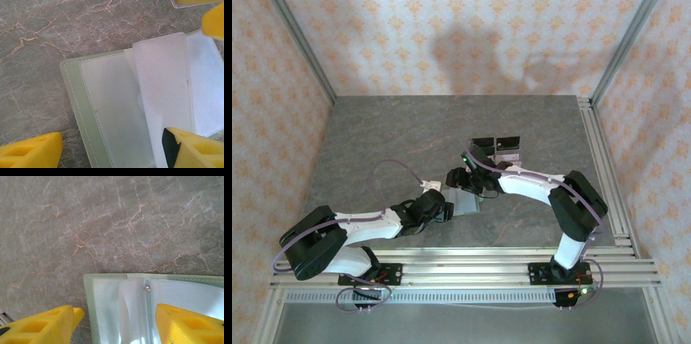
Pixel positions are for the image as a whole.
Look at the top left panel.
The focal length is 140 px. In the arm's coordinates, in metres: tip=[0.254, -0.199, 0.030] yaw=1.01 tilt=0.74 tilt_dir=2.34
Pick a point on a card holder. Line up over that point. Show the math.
Card holder: at (105, 115)
Going straight down, the gripper lands at: (107, 133)
Error right in the picture ≈ -0.002 m
Error up in the picture ≈ 0.014 m
Picture right, in the arm's axes = (cos(yaw), sin(yaw)) = (cos(1.01), sin(1.01)) = (0.532, 0.847)
Picture up, in the arm's axes = (-sin(yaw), cos(yaw)) = (-0.847, 0.532)
Move = error right × picture right + error up × picture up = -0.002 × (0.532, 0.847) + 0.014 × (-0.847, 0.532) = (-0.013, 0.006) m
New position = tip + move = (0.254, -0.199) + (-0.013, 0.006) = (0.241, -0.193) m
Length of the move = √((-0.013)² + 0.006²) = 0.014 m
Already lined up (within 0.02 m)? 0.014 < 0.02, so yes
